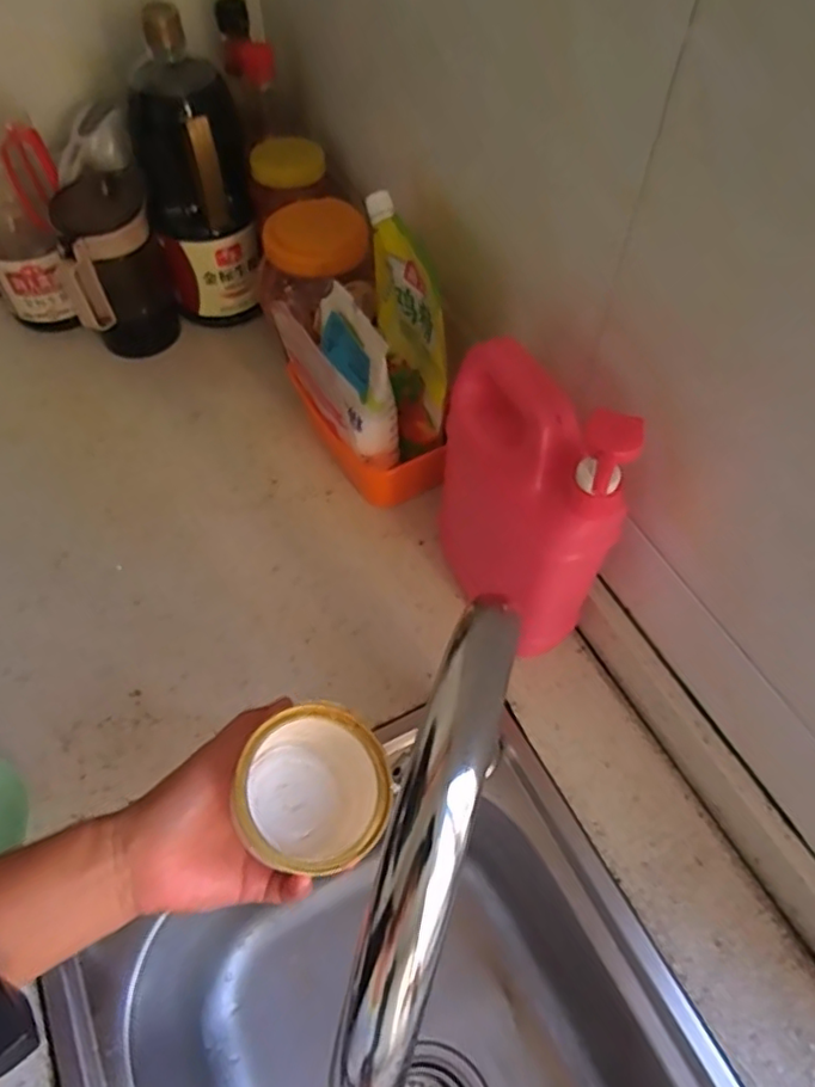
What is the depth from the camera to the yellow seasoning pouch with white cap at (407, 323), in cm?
60.0
